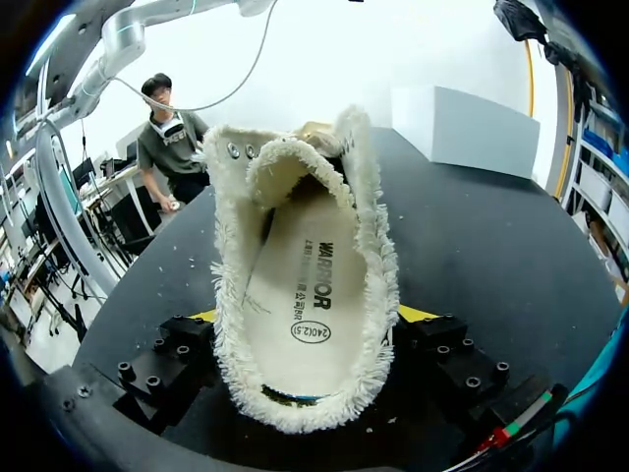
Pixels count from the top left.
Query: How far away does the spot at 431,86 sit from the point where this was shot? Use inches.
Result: About 9.5 in.
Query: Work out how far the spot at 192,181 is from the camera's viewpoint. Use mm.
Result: About 1128 mm.
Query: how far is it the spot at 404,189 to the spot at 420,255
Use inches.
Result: About 4.6 in.
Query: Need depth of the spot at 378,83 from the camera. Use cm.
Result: About 77.4 cm.
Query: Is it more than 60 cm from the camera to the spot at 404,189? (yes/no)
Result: No.
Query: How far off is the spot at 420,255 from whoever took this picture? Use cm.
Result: About 14.7 cm.
